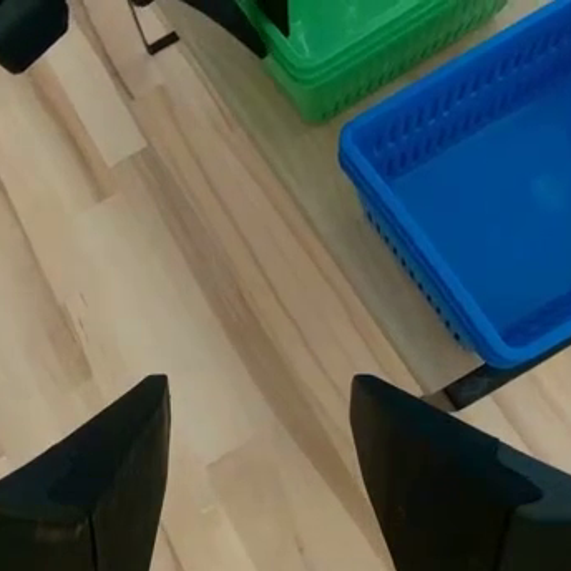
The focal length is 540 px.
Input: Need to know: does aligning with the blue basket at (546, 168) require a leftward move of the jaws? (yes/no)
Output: no
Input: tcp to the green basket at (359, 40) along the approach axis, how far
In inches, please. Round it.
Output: 7
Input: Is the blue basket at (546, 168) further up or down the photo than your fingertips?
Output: up
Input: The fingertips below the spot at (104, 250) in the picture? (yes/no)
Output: yes
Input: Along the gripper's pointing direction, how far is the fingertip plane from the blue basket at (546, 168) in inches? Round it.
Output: 7
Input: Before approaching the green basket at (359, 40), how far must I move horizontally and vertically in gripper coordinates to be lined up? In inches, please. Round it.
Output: 2 right / 3 up
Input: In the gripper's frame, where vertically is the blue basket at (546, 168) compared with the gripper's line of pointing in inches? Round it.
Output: 1 up
